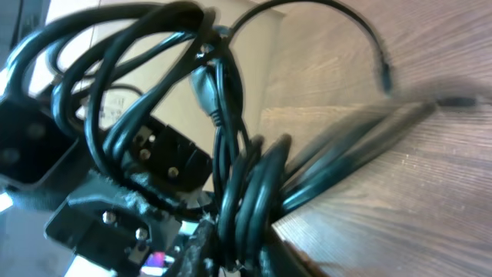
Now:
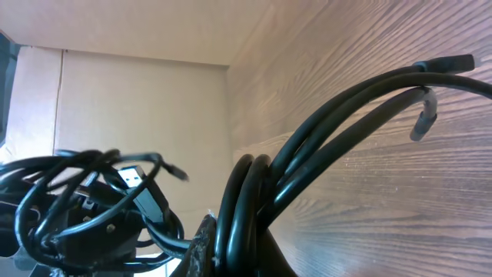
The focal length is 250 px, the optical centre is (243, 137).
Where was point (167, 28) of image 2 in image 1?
out of view
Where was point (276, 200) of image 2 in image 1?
on the gripper
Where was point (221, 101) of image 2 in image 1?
[265, 52]
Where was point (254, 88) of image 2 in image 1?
[310, 47]
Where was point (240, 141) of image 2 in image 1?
[275, 100]
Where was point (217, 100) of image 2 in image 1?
[261, 50]
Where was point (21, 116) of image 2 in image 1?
[61, 12]
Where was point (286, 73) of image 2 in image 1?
[357, 39]
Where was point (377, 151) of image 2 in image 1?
[453, 158]
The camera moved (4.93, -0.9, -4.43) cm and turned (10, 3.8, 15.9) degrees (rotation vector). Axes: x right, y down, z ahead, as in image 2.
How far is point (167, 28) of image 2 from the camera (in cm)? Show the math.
Match in image 1: out of view, so can't triangulate
Depth by eye ≈ 80.3 cm
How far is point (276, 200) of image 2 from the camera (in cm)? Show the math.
Match in image 1: it moves with the camera, so can't triangulate
Depth by eye ≈ 7.3 cm
